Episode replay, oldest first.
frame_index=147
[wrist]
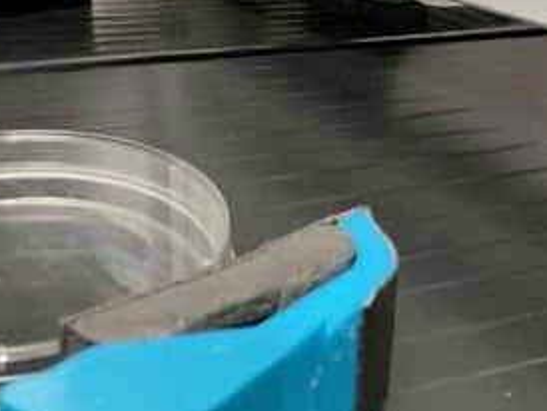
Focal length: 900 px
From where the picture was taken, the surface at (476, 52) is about 396 millimeters away.
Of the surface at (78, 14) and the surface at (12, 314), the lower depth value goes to the surface at (12, 314).
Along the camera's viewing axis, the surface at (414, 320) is 212 millimeters out.
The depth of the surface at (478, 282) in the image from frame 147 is 228 millimeters.
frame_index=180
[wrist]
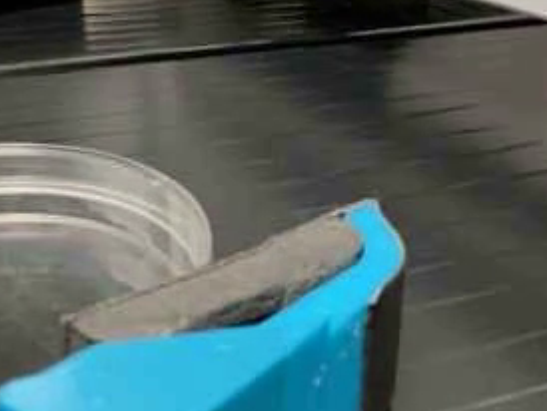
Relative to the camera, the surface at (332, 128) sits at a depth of 301 millimeters.
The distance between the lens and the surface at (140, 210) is 222 millimeters.
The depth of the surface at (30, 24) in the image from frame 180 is 392 millimeters.
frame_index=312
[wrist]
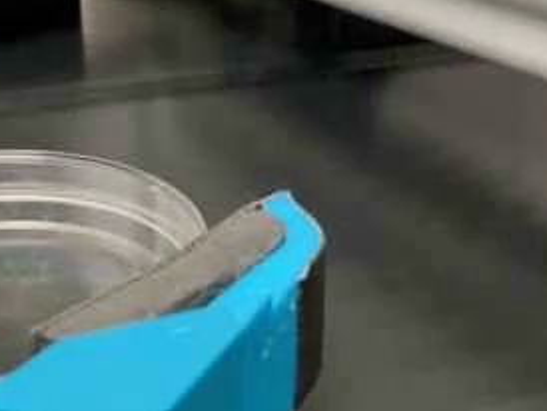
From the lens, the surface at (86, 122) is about 353 millimeters away.
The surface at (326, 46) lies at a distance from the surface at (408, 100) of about 80 millimeters.
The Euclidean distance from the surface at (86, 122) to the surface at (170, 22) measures 143 millimeters.
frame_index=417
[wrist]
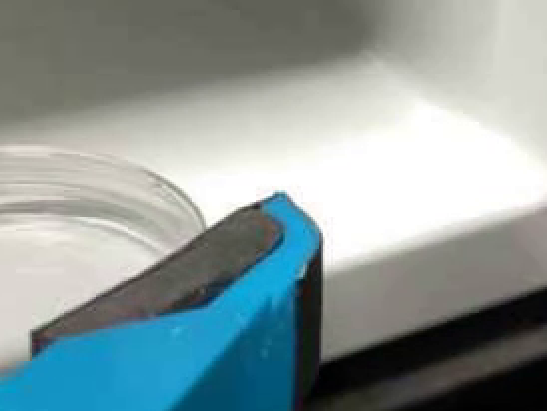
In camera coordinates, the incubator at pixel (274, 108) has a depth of 344 millimeters.
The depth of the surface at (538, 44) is 266 millimeters.
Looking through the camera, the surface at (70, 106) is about 344 millimeters away.
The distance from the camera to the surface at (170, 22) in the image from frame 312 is 478 millimeters.
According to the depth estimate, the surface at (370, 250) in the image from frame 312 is 273 millimeters from the camera.
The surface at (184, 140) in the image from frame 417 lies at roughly 324 millimeters from the camera.
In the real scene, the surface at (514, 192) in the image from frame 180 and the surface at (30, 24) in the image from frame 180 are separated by 232 millimeters, point to point.
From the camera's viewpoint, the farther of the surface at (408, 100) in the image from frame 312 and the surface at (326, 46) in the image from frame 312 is the surface at (326, 46) in the image from frame 312.
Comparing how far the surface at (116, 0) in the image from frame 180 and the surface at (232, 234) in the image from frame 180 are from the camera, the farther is the surface at (116, 0) in the image from frame 180.
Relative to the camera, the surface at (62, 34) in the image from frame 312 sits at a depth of 452 millimeters.
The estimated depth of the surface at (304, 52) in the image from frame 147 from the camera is 389 millimeters.
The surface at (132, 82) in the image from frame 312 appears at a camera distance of 395 millimeters.
